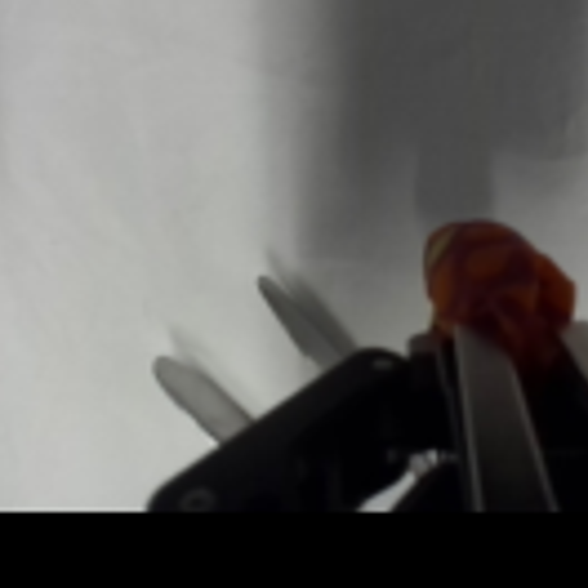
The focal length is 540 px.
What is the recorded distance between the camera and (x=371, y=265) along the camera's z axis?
0.792 ft

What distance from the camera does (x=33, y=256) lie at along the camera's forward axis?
0.861 ft

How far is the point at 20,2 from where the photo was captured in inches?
9.12

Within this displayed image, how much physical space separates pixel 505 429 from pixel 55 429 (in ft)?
0.829

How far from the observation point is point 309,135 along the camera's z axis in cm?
23.0

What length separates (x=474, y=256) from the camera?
0.124 meters

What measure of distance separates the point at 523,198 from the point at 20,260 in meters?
0.228

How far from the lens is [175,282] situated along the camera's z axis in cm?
25.7

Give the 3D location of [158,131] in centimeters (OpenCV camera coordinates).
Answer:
(-5.8, -7.1, 23.8)

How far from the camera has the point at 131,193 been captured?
248mm

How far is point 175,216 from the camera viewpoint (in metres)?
0.248

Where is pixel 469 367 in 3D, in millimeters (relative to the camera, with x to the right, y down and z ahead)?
(33, 14, 100)

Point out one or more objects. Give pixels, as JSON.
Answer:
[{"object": "small bumpy red ball", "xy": [496, 287]}]

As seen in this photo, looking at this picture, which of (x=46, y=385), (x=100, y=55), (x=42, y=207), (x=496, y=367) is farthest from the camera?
(x=46, y=385)

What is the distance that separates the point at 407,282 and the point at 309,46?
0.111 m

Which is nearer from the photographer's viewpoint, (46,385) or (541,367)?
(541,367)

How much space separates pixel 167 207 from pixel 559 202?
0.174 metres

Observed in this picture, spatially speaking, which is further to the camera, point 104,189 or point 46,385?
point 46,385
